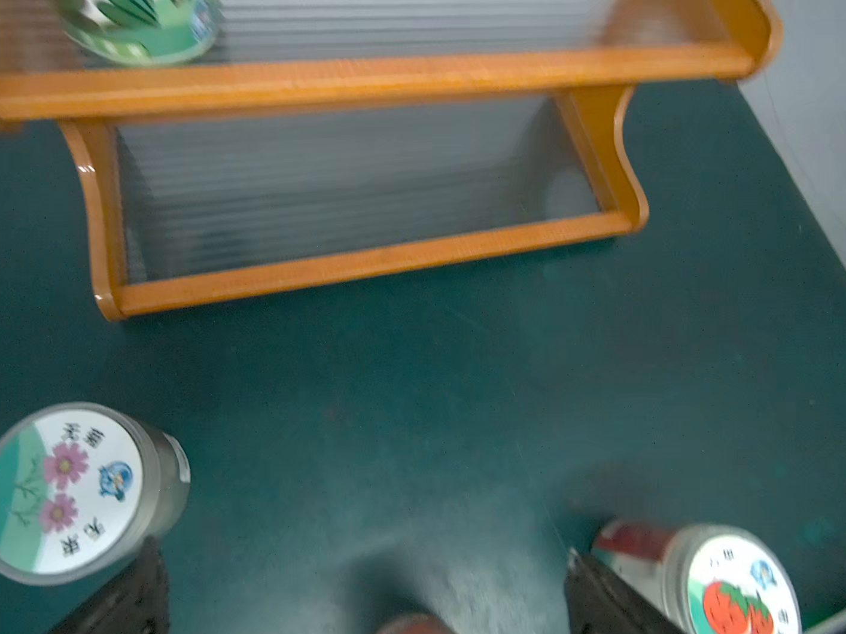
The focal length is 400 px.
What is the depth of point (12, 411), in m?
0.288
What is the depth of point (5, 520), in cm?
19.8
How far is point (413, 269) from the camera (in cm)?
35.8
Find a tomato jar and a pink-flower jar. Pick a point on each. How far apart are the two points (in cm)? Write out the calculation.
Tomato jar: at (711, 576), depth ≈ 25.0 cm
Pink-flower jar: at (81, 487), depth ≈ 20.7 cm
Difference across the image ≈ 36.7 cm
Depth difference = 25.0 − 20.7 = 4.3 cm
Total distance = √(difference across the image² + depth difference²) = √(36.7² + 4.3²) = 37.0 cm
